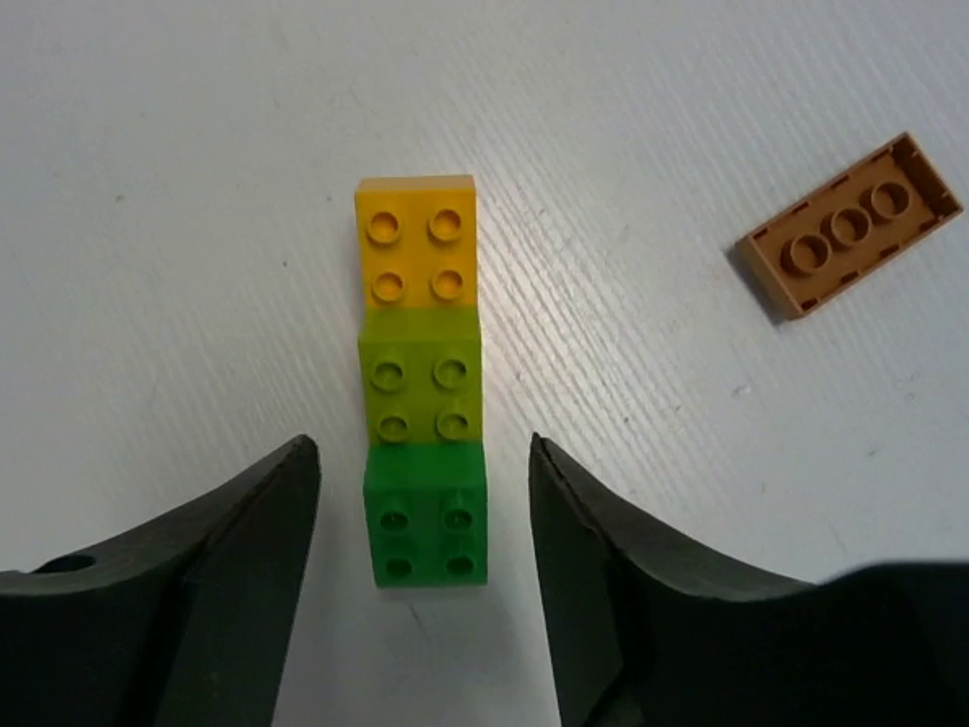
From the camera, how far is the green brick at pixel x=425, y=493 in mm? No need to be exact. 157
